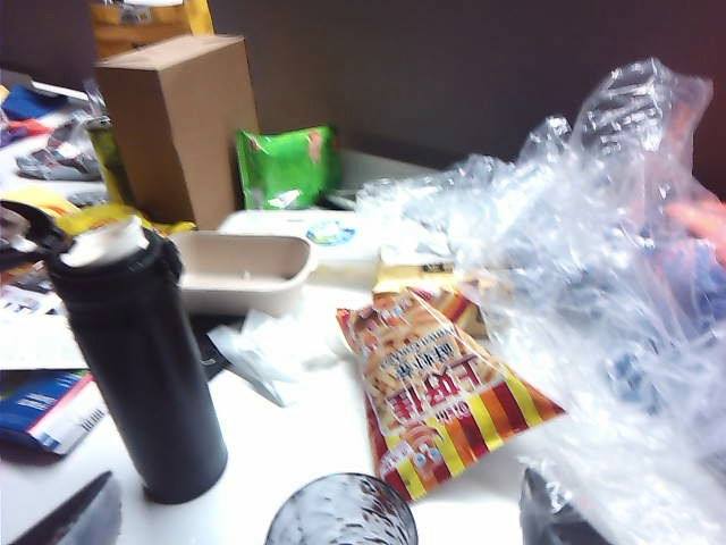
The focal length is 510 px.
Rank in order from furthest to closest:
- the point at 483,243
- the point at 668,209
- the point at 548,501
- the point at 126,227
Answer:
the point at 483,243, the point at 668,209, the point at 126,227, the point at 548,501

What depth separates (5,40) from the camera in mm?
1393

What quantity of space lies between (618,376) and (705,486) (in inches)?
4.77

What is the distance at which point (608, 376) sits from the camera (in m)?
0.34

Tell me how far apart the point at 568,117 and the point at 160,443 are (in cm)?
55.3

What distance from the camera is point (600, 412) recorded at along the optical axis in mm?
339

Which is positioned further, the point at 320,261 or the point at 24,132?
the point at 24,132

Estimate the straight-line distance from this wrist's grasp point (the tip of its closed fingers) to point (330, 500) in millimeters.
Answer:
218

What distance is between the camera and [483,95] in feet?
2.18

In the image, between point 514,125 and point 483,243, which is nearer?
point 483,243

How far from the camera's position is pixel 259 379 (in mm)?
470

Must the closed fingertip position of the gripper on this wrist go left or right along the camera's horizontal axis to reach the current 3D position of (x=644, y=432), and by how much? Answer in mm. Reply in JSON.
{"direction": "right", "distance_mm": 183}

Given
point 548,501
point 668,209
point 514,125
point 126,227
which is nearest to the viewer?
point 548,501

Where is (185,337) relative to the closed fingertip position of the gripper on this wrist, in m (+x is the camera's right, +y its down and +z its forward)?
(-0.107, 0.005, 0.230)

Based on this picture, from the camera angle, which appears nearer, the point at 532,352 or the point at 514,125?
the point at 532,352

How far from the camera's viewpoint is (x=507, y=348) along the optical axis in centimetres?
38.0

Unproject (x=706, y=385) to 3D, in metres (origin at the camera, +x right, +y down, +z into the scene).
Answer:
(0.195, 0.066, 0.300)

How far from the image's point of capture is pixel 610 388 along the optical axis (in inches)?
13.23

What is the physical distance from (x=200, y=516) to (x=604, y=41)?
59.7 centimetres

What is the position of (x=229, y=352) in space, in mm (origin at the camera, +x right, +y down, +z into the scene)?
(-134, 78, 496)

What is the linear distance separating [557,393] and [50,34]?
1454 millimetres

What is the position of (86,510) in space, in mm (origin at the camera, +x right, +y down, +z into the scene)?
(-44, 37, 81)

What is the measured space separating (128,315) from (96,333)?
2.1cm

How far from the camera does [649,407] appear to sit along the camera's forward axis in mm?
323

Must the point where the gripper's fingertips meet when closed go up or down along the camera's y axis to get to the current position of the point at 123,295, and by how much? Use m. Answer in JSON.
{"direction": "up", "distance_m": 0.024}

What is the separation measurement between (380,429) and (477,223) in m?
0.19

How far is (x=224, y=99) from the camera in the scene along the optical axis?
653mm
